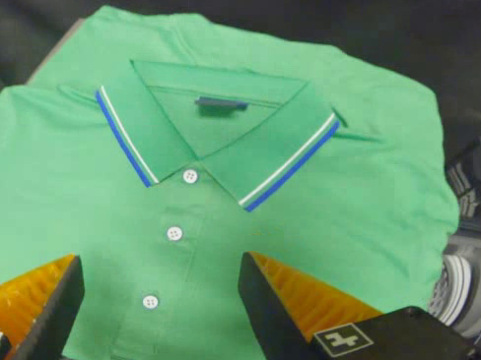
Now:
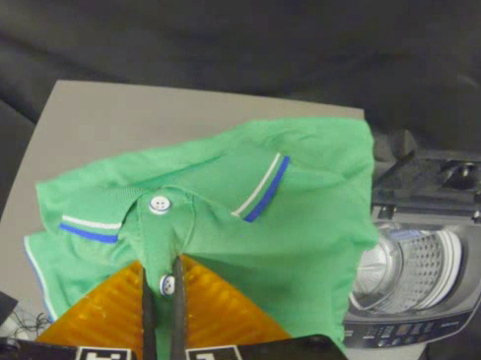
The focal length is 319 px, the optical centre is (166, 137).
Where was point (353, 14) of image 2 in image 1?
[382, 27]
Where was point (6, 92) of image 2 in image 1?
out of view
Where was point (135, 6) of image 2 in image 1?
out of view
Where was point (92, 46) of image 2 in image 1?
hidden
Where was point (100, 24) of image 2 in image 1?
out of view
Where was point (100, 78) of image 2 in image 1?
hidden
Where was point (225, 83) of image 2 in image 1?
hidden
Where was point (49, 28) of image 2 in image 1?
out of view
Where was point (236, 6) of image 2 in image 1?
out of view
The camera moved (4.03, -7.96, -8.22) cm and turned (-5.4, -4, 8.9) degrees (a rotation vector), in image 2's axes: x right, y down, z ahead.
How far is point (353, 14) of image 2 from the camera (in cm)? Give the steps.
In image 1: (382, 27)
Lens distortion: too large to triangulate
Estimated depth ≈ 51.7 cm
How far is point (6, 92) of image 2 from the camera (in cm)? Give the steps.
In image 1: out of view, so can't triangulate
Estimated depth ≈ 96.8 cm
